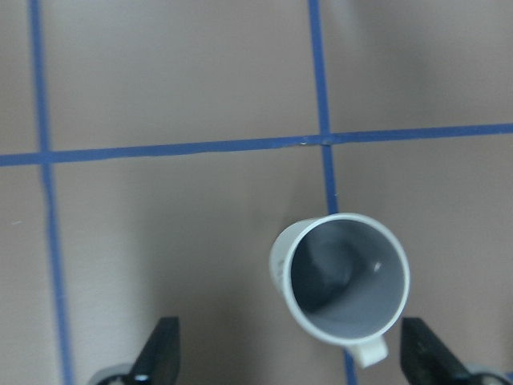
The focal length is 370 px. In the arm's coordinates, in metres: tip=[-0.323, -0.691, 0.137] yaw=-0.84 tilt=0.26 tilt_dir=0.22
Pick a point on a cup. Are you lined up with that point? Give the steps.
Cup: at (339, 268)
Where the gripper would land: (250, 281)
Gap right in the image ~ 0.080 m
Gap up in the image ~ 0.009 m
Image right, in the arm's axes = (cos(yaw), sin(yaw)) = (cos(-0.84), sin(-0.84)) = (0.667, -0.745)
Image up, in the arm's axes = (-sin(yaw), cos(yaw)) = (0.745, 0.667)
Move = gap right * image right + gap up * image up = 0.080 * (0.667, -0.745) + 0.009 * (0.745, 0.667) = (0.060, -0.054) m
New position = tip + move = (-0.323, -0.691) + (0.060, -0.054) = (-0.263, -0.745) m
Length of the move = sqrt(0.060**2 + (-0.054)**2) = 0.081 m
Lined up (within 0.02 m)? 0.081 >= 0.02, so no
